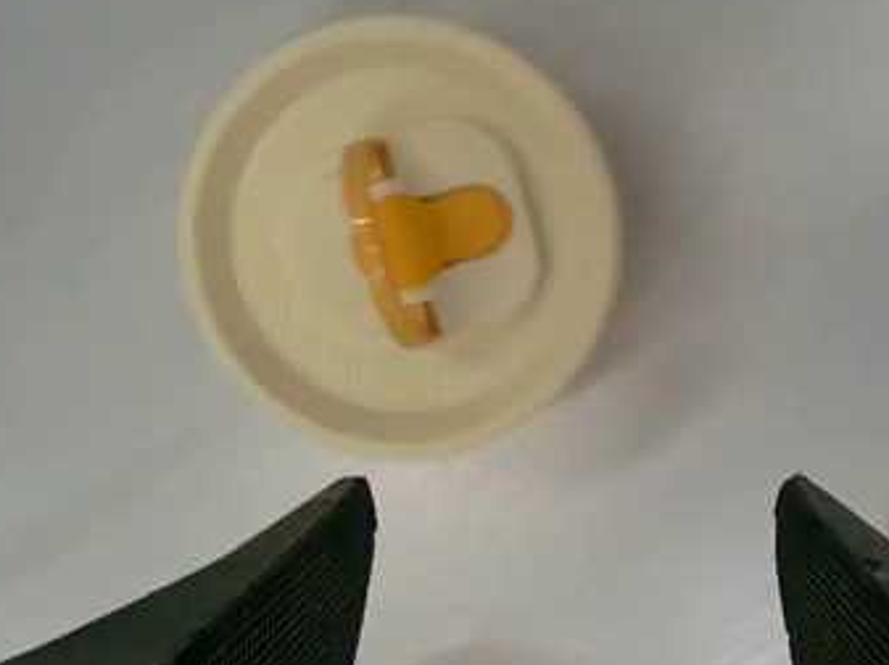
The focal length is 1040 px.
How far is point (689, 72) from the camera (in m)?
0.327
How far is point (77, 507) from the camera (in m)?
0.356
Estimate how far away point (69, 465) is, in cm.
35.6
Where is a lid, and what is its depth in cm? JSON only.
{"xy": [399, 217], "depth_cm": 26.5}
